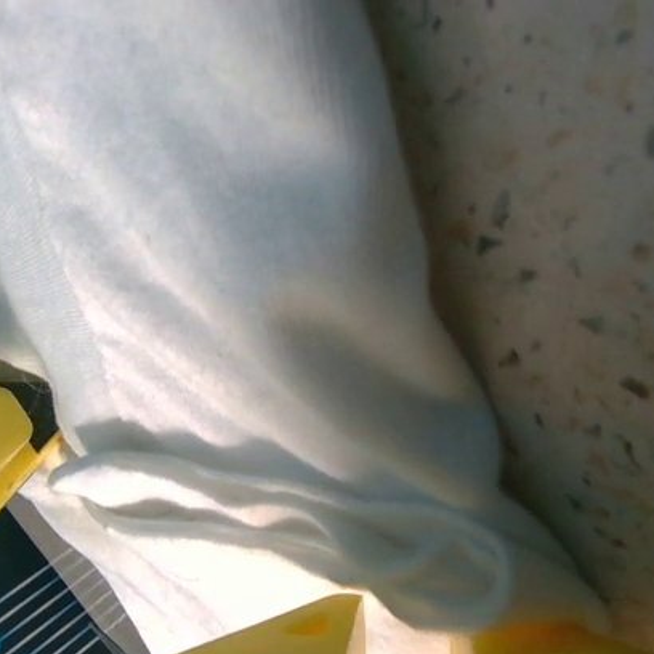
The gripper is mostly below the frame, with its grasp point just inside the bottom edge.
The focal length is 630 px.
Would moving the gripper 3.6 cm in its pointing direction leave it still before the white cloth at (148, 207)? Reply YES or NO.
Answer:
NO.
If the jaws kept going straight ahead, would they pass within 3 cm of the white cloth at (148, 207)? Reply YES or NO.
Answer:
NO.
